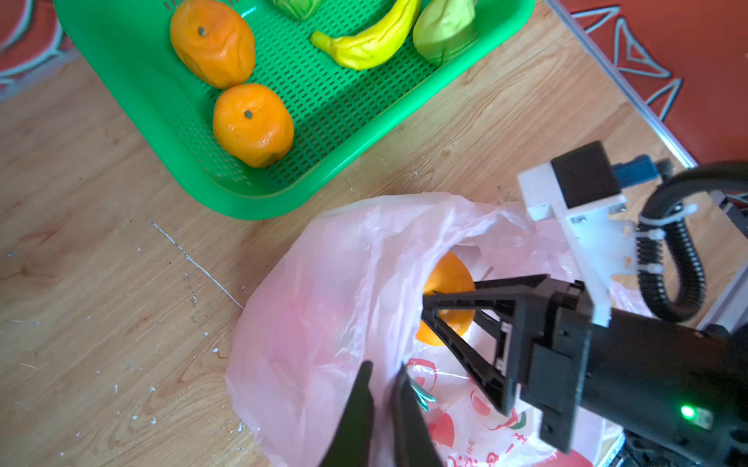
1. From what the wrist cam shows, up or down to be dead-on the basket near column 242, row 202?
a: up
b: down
a: up
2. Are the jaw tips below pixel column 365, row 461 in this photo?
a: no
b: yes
a: no
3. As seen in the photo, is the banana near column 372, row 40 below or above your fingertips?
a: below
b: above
b: above
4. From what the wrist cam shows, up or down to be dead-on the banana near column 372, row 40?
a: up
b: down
a: up
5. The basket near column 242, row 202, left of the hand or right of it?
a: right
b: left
b: left
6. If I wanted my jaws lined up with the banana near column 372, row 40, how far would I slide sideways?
Left: 0.4 cm.
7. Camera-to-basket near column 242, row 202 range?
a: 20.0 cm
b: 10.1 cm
a: 20.0 cm
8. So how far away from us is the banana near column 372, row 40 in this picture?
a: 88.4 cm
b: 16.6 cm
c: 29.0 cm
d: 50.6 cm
c: 29.0 cm
